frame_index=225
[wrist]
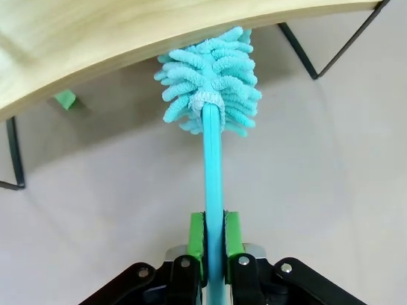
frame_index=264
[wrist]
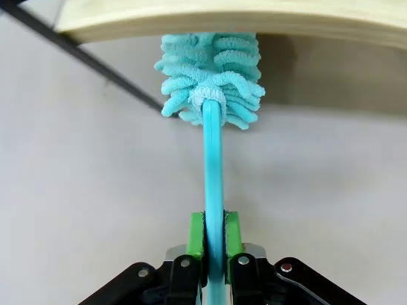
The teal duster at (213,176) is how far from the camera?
~0.137 m.
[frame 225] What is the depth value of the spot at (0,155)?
~0.278 m.
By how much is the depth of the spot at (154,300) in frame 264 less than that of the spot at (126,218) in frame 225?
0.180 m.
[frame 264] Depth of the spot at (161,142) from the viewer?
~0.251 m.
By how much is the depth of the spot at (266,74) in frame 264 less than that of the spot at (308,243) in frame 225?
0.045 m.
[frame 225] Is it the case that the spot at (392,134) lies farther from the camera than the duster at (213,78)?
Yes.
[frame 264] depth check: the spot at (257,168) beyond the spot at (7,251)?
No.
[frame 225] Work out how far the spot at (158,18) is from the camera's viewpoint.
~0.150 m.
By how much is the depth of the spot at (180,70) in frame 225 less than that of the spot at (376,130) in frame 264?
0.058 m.
